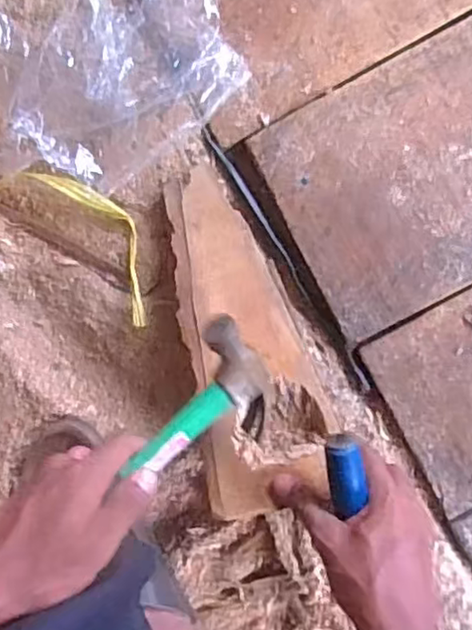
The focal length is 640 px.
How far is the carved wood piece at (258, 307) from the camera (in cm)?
50.3
